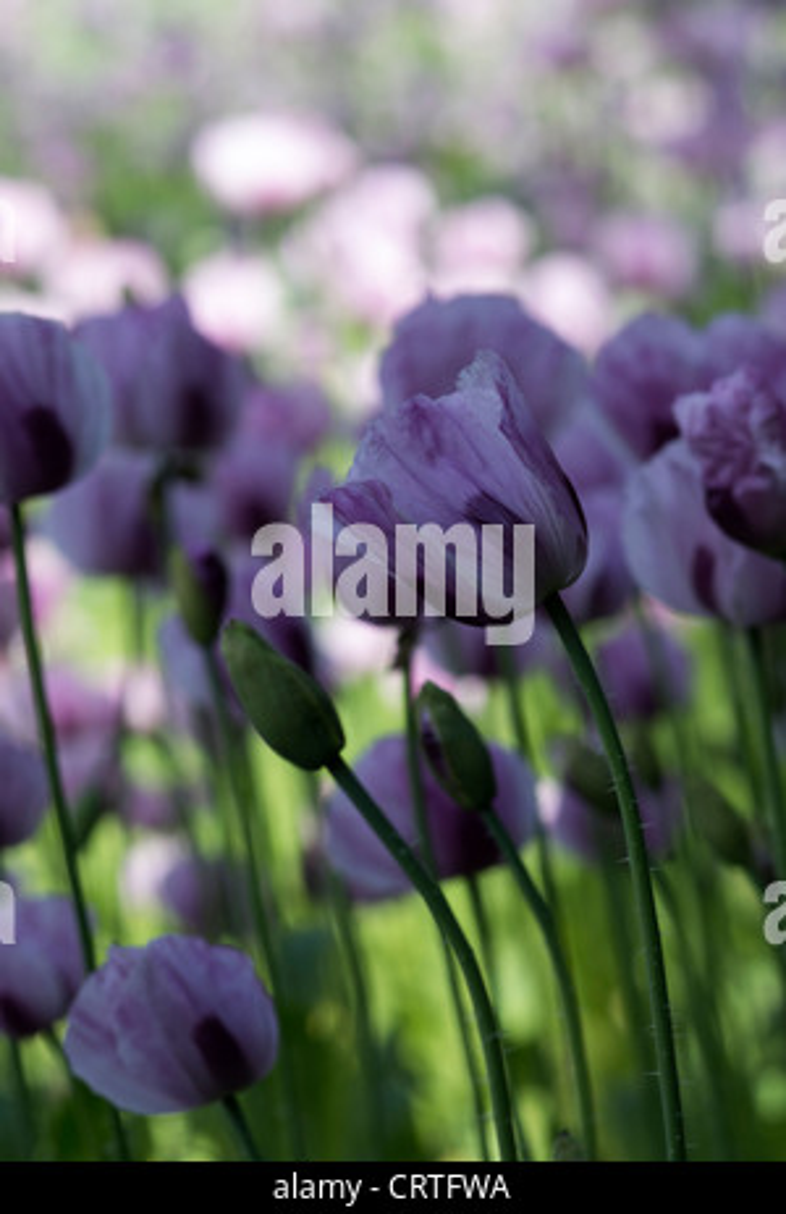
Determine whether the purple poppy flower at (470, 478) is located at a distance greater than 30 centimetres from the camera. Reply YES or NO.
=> YES
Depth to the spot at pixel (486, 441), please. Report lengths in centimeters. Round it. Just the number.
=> 55
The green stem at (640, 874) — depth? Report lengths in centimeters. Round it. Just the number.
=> 54
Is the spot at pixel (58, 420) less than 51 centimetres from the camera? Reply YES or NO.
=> NO
